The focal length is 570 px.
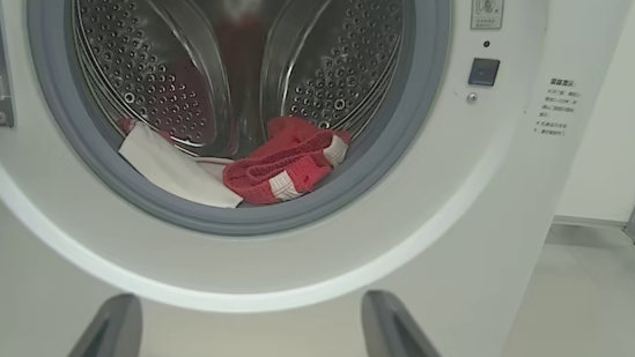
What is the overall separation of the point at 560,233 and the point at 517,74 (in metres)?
0.87

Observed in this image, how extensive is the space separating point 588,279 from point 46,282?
1166mm

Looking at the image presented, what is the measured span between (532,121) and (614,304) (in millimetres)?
950

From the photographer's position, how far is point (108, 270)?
1.563ft

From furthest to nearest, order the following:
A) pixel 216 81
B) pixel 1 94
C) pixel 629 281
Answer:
pixel 629 281 → pixel 216 81 → pixel 1 94

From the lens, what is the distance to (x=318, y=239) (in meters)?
0.51

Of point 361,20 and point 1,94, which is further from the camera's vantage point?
point 361,20

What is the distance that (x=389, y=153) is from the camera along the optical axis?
491 millimetres

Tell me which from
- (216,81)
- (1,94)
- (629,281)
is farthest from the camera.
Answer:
(629,281)

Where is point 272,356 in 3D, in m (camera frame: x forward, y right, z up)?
(0.518, -0.041, -0.168)

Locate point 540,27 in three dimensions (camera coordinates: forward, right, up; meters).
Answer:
(0.445, 0.160, 0.108)

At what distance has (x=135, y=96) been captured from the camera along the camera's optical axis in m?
0.60

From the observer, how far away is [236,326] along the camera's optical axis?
50.8 centimetres

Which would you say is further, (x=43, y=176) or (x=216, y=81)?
(x=216, y=81)

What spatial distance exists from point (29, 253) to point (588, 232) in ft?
3.64

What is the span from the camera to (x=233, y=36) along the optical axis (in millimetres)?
749

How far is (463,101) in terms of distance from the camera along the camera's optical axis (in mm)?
475

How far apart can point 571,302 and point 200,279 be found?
92.6 cm

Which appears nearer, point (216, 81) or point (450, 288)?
point (450, 288)

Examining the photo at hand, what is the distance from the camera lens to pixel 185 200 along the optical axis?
488mm

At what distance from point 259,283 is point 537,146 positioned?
0.835 feet

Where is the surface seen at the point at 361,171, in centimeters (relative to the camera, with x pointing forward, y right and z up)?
(49.3, 3.7, 0.5)

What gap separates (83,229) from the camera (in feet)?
1.54
